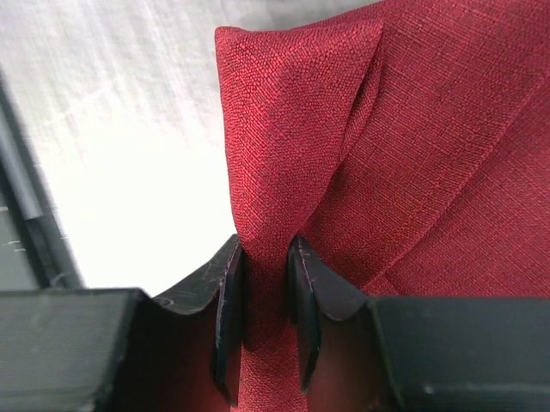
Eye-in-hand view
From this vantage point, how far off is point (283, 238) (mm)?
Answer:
121 mm
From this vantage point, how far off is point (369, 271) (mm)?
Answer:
138 mm
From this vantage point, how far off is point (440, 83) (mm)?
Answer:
120 mm
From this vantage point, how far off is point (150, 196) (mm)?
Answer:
175 mm
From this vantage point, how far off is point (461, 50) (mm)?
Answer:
116 mm
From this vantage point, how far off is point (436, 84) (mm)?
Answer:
120 mm
